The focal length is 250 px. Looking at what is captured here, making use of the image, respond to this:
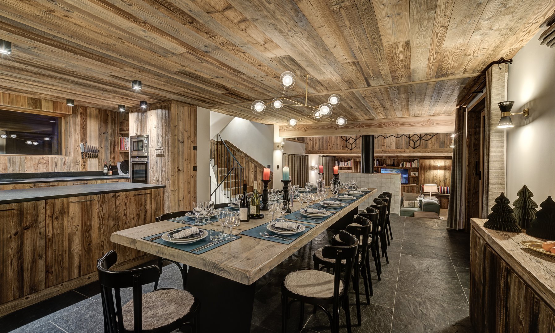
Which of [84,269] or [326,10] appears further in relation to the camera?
[84,269]

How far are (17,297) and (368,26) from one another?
12.3 ft

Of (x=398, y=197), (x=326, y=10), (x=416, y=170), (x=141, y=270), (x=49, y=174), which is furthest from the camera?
(x=416, y=170)

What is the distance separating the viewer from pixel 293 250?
5.01 ft

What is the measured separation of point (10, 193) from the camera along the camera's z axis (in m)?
2.48

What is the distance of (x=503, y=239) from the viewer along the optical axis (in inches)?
60.2

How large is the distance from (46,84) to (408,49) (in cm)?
495

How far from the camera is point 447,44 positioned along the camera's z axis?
2.42 metres

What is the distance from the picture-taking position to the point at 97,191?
2.72 metres

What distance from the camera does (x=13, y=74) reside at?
11.1ft

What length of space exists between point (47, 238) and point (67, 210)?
0.28 m

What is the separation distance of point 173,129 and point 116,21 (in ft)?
9.13

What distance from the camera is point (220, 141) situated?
25.8 ft

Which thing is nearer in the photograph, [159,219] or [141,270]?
[141,270]

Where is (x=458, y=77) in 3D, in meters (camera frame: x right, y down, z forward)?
(2.38, -1.18, 3.35)

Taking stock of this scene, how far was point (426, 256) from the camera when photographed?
345cm

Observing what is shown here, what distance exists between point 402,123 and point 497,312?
214 inches

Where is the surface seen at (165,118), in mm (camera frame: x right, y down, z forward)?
(-2111, -895, 4773)

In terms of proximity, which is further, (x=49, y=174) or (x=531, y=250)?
(x=49, y=174)

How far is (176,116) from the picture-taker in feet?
15.7

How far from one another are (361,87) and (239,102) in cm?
223

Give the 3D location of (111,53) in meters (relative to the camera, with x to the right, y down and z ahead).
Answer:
(-1.75, -1.19, 2.67)

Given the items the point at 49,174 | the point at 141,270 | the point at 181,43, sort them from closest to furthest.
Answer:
the point at 141,270, the point at 181,43, the point at 49,174
